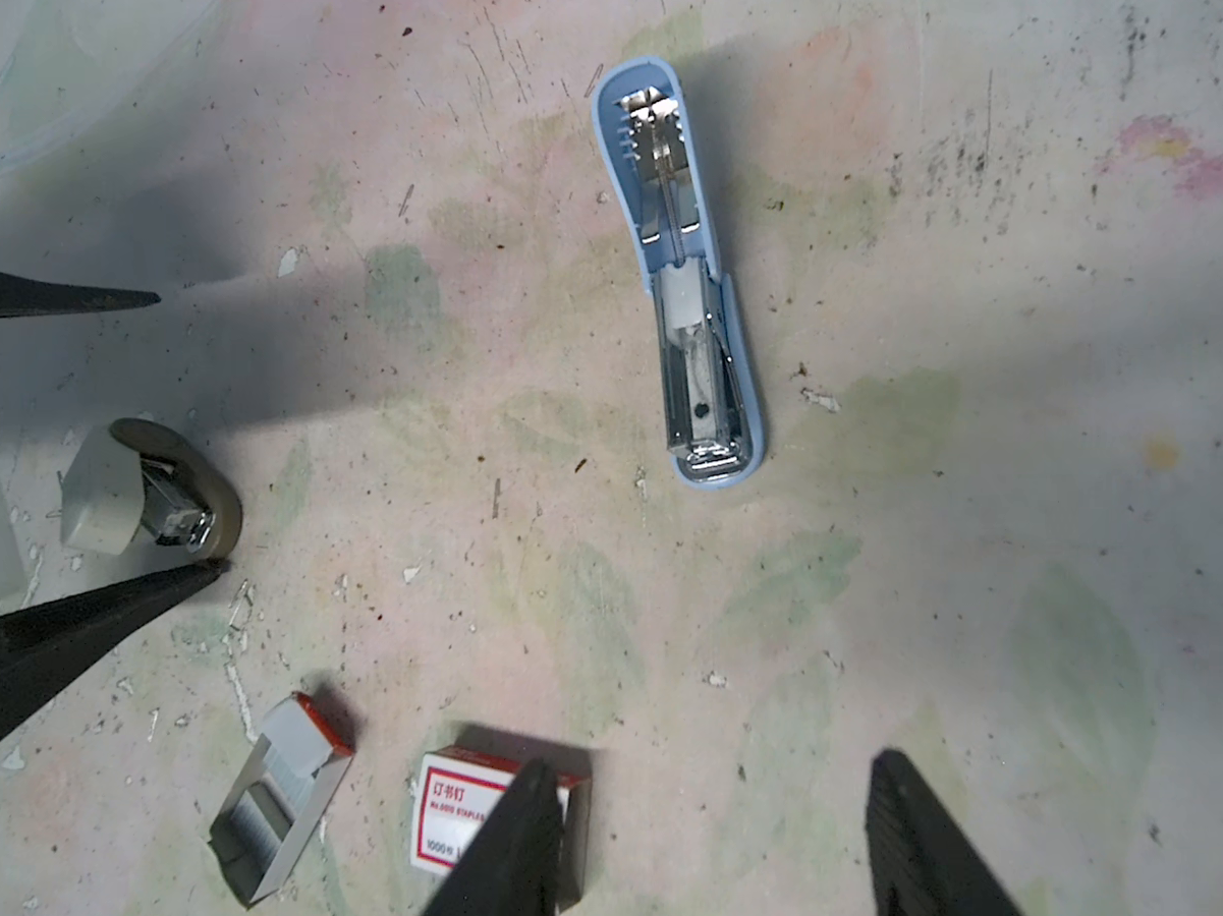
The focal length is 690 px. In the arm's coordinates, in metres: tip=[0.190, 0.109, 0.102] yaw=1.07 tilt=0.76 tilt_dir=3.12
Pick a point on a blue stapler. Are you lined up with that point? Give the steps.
Blue stapler: pixel (711, 404)
Going straight down, the gripper lands at: (840, 670)
Gap right in the picture ≈ -0.028 m
Gap up in the picture ≈ 0.064 m
Picture right, in the arm's axes = (cos(yaw), sin(yaw)) = (cos(1.07), sin(1.07)) = (0.480, 0.877)
Picture up, in the arm's axes = (-sin(yaw), cos(yaw)) = (-0.877, 0.480)
Move = gap right · picture right + gap up · picture up = -0.028 · (0.480, 0.877) + 0.064 · (-0.877, 0.480) = (-0.070, 0.006) m
New position = tip + move = (0.190, 0.109) + (-0.070, 0.006) = (0.120, 0.115) m
Distance to move = √((-0.070)² + 0.006²) = 0.070 m
Lined up (within 0.02 m)? 0.070 ≥ 0.02, so no
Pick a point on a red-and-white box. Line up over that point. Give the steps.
Red-and-white box: pixel (459, 782)
Going straight down, the gripper lands at: (840, 670)
Gap right in the picture ≈ -0.110 m
Gap up in the picture ≈ -0.034 m
Picture right, in the arm's axes = (cos(yaw), sin(yaw)) = (cos(1.07), sin(1.07)) = (0.480, 0.877)
Picture up, in the arm's axes = (-sin(yaw), cos(yaw)) = (-0.877, 0.480)
Move = gap right · picture right + gap up · picture up = -0.110 · (0.480, 0.877) + (-0.034) · (-0.877, 0.480) = (-0.023, -0.113) m
New position = tip + move = (0.190, 0.109) + (-0.023, -0.113) = (0.167, -0.004) m
Distance to move = √((-0.023)² + (-0.113)²) = 0.115 m
Lined up already (within 0.02 m)? 0.115 ≥ 0.02, so no
